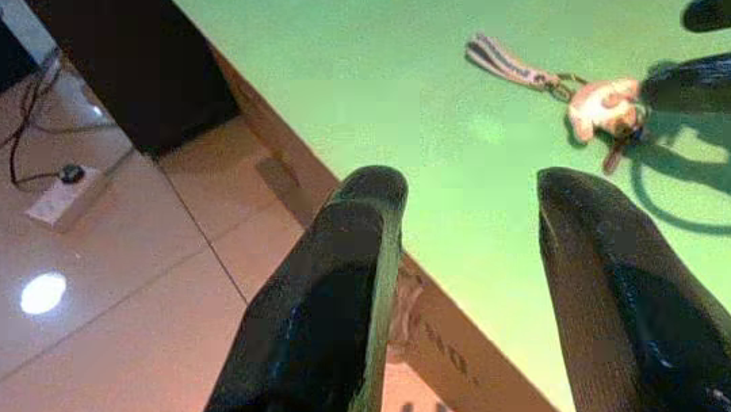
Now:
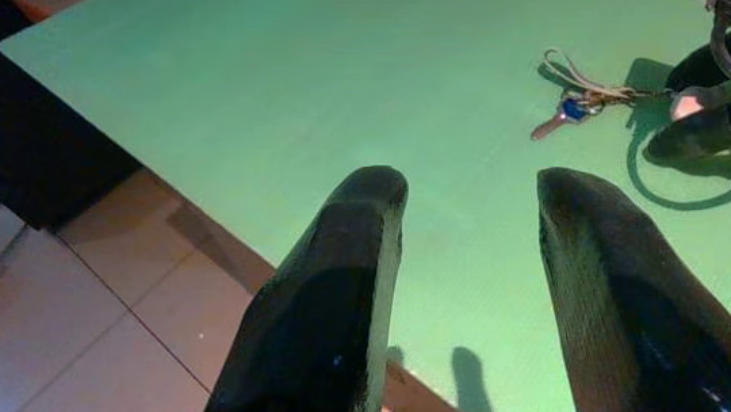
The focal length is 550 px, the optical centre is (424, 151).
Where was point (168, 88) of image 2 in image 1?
[291, 26]
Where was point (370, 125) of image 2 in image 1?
[491, 93]
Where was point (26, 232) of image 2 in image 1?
[132, 155]
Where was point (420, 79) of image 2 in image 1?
[549, 55]
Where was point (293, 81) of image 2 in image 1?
[415, 38]
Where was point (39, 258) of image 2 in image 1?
[139, 180]
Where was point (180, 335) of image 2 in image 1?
[250, 278]
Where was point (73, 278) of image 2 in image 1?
[164, 205]
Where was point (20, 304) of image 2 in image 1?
[117, 218]
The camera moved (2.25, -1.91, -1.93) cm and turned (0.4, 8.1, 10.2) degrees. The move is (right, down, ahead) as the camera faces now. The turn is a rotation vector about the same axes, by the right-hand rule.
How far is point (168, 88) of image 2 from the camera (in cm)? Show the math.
In image 1: (291, 26)
Lens distortion: small
Without the rotation = (291, 26) rotated by (-0.4, -8.1, -10.2) degrees = (185, 58)
Disparity in y = 58 - 88 = -30 px
Pixels from centre = 58 - 151 = -93 px
Depth = (focal length × move down - pixels from centre × move ahead) / disparity = (550 × (-1.91) - (-93) × (-1.93)) / (-30) = (-1050.5 - 179.49) / (-30) = -1229.99 / (-30) = 41.0 cm
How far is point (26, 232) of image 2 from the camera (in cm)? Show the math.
In image 1: (132, 155)
Lens distortion: small
Without the rotation = (132, 155) rotated by (-0.4, -8.1, -10.2) degrees = (30, 223)
Disparity in y = 223 - 232 = -9 px, too small to triangulate
Estimated depth ≈ 97.2 cm
